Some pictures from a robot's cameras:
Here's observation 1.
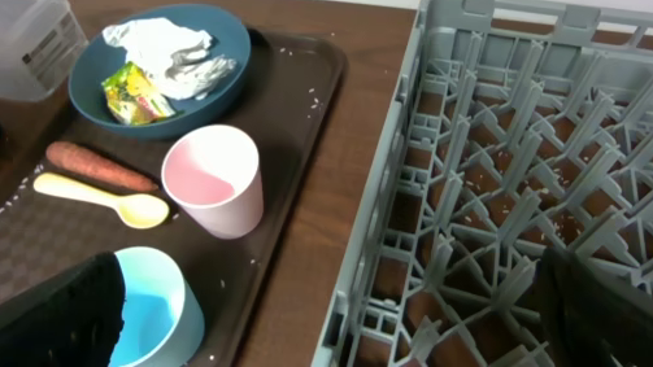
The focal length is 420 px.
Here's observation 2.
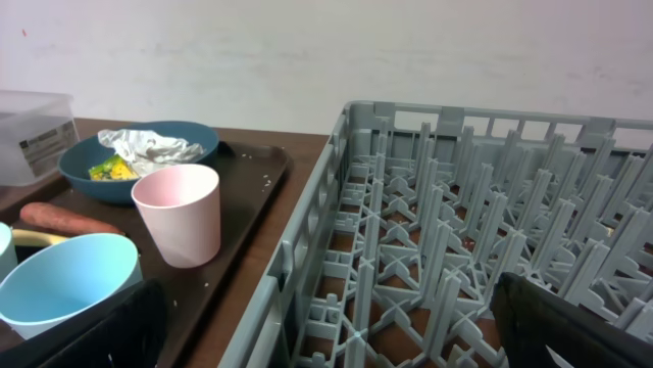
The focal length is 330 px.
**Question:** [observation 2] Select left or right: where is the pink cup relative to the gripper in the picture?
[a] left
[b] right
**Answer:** [a]

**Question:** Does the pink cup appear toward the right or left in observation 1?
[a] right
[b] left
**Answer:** [b]

